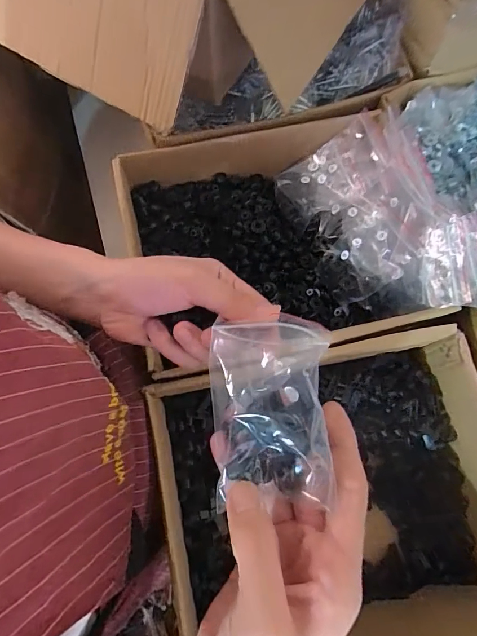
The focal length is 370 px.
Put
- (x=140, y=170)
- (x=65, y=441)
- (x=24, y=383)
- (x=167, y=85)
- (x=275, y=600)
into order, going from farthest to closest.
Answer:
1. (x=140, y=170)
2. (x=167, y=85)
3. (x=65, y=441)
4. (x=24, y=383)
5. (x=275, y=600)

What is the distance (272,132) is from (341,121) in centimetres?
8.3

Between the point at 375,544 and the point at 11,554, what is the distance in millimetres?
369

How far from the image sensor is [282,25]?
411mm

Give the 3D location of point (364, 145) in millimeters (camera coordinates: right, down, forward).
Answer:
(146, -200, 427)

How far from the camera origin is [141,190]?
443mm

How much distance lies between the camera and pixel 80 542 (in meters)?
0.201

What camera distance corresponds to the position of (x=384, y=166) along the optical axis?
397 mm

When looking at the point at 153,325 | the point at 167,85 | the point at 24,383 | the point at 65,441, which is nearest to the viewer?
the point at 24,383

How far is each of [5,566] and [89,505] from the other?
5.7 centimetres

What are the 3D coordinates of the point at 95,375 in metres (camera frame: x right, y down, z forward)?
(-0.089, 0.036, 0.230)

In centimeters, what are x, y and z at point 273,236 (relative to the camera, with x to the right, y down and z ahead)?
(4.4, -10.1, 45.7)

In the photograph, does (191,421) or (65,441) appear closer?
(65,441)

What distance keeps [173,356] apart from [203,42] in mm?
285

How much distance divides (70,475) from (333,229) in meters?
0.370

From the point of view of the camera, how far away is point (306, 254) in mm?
465

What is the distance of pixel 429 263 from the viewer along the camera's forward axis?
0.364 meters

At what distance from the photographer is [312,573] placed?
180 millimetres

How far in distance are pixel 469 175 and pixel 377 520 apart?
1.338 feet

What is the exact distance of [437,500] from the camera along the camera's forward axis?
1.297 feet

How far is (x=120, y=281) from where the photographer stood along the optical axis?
0.251 metres

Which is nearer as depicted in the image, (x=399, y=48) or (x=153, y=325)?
(x=153, y=325)

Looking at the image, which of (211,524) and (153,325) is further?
(211,524)
